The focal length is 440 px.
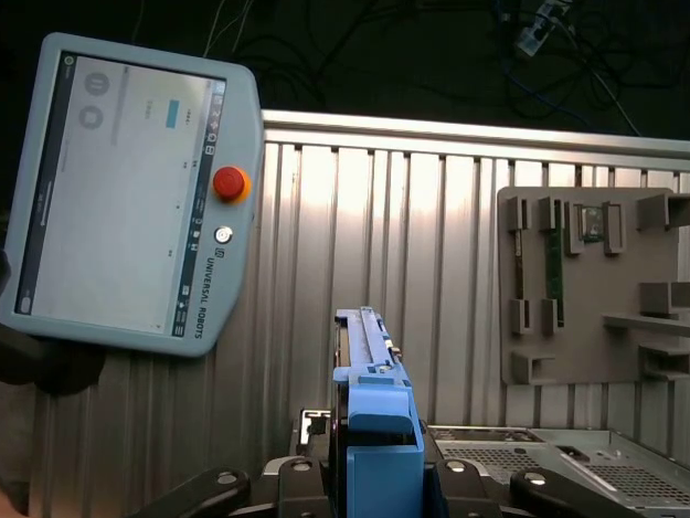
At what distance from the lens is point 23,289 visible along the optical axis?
415mm

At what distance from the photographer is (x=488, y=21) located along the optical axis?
1.36m

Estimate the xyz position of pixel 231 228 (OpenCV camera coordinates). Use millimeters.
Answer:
(-112, -30, 431)

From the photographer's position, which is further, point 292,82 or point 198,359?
point 292,82

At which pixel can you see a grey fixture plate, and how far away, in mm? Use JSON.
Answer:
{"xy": [593, 283], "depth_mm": 481}

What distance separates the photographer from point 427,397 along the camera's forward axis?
47.0 centimetres

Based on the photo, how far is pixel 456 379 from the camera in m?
0.47

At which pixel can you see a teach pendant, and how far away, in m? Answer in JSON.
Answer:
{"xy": [121, 196], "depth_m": 0.429}

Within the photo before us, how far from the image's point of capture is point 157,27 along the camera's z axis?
129.7cm

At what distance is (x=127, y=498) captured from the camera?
443mm

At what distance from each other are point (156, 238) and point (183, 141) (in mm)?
99

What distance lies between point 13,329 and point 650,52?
1783 mm

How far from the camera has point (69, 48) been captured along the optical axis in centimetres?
42.7

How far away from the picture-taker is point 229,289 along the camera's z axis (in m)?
0.43

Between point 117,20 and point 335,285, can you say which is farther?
point 117,20

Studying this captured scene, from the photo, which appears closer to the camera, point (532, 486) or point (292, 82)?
point (532, 486)

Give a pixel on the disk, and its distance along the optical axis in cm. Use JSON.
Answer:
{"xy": [370, 411], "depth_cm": 10.8}

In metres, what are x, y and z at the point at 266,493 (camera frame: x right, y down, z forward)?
(-0.019, 0.056, 0.103)

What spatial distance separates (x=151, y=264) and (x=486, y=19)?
53.28 inches

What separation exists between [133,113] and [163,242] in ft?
0.44
